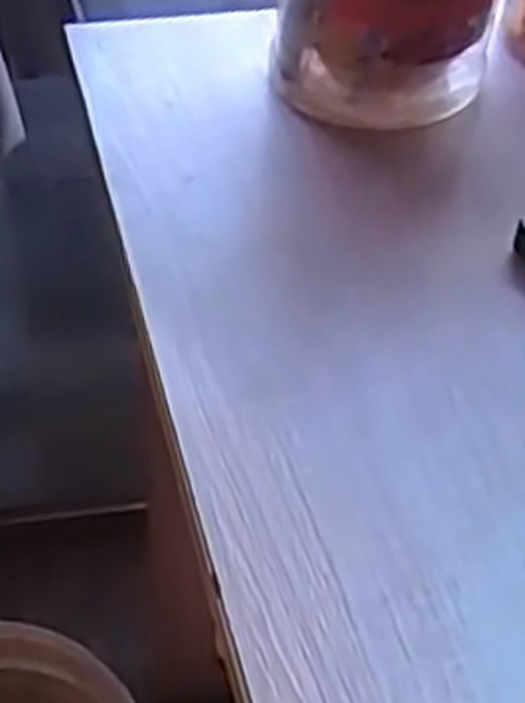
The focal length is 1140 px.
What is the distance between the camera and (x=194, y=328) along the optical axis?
1.674ft

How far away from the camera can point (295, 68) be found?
0.614 meters

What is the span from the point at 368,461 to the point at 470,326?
0.100 metres

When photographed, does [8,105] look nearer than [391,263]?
No

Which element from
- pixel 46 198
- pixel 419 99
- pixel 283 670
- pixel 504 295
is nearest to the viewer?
pixel 283 670

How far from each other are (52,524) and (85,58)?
0.749m

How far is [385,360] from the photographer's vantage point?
1.652ft

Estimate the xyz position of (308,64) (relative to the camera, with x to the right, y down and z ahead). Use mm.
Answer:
(25, -147, 609)

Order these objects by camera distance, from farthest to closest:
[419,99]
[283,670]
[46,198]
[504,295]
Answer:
[46,198]
[419,99]
[504,295]
[283,670]

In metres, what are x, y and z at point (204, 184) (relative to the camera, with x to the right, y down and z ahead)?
(-0.028, -0.080, 0.567)

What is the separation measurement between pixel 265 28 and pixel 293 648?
0.377 metres

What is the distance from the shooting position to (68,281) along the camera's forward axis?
4.111ft

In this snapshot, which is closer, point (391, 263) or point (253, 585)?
point (253, 585)

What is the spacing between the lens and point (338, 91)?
1.997 feet

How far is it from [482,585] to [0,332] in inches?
43.87

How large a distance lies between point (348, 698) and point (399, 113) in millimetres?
333

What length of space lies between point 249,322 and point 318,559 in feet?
0.415

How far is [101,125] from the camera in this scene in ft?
1.920

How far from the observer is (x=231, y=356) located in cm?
49.9

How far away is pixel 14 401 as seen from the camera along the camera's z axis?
1488mm

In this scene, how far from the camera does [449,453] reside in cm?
46.7

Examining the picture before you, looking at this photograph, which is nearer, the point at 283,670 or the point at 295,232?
the point at 283,670

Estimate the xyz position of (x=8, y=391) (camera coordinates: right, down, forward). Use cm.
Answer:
(-32.3, 5.3, 148.0)
